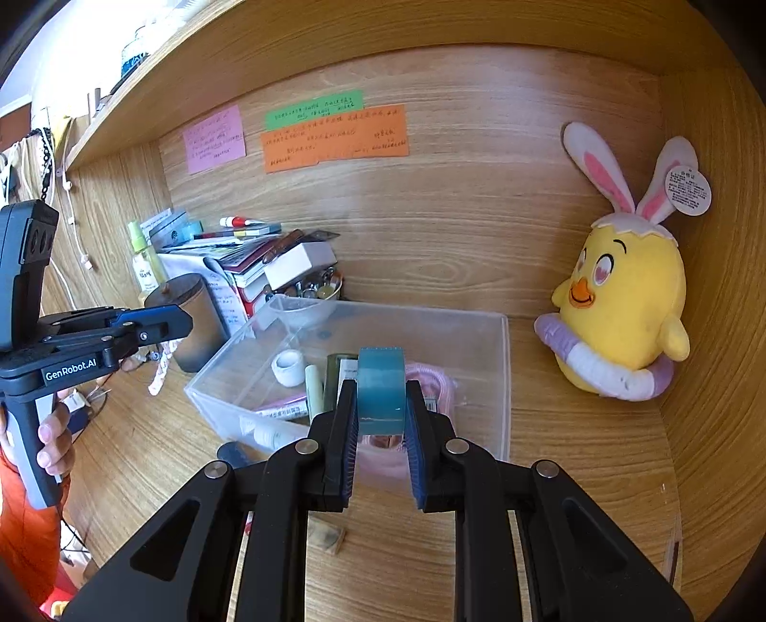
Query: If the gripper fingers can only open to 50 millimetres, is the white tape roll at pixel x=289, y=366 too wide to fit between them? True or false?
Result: false
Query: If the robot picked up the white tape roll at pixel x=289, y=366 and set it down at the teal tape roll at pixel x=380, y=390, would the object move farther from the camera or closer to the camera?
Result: closer
